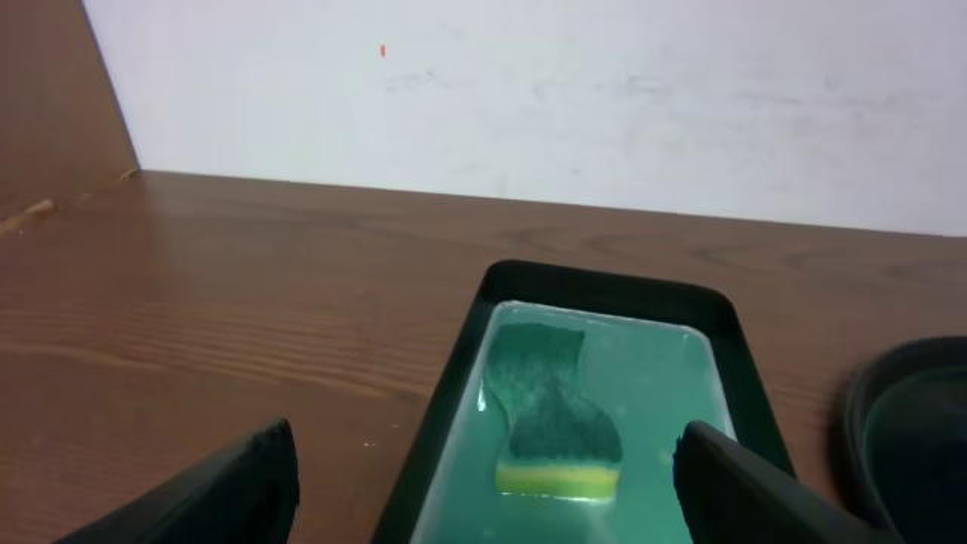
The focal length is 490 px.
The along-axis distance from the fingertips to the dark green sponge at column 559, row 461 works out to 0.112 m.
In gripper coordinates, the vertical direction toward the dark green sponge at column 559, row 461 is down.
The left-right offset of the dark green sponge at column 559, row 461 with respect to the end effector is 0.037 m to the right.
